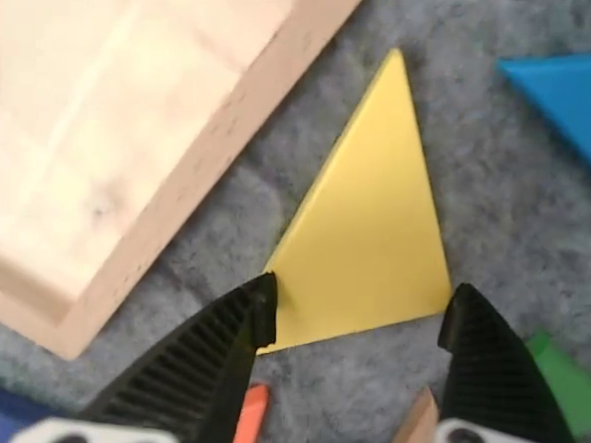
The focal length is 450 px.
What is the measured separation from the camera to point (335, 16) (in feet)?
0.709

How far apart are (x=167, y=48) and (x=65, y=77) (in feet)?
0.193

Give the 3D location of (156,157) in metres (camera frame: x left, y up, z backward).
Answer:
(0.079, 0.036, -0.257)

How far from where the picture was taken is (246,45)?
0.752ft

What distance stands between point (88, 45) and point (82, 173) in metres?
0.072

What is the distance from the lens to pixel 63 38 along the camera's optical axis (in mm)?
234

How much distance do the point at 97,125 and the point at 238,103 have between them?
3.24 inches

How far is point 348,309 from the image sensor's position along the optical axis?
0.273 meters

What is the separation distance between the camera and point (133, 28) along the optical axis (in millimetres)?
230

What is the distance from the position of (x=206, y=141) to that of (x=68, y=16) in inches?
3.63

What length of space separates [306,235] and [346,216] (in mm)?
25

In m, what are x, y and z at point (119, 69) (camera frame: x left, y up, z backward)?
(0.093, 0.080, -0.239)

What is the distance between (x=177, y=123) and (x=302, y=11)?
0.291 feet

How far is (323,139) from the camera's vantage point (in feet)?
0.826

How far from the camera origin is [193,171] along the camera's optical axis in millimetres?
253

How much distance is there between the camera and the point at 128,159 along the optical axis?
0.850ft

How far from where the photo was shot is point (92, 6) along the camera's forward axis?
22.7 centimetres

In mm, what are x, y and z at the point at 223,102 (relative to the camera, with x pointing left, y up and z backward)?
(38, 62, -238)
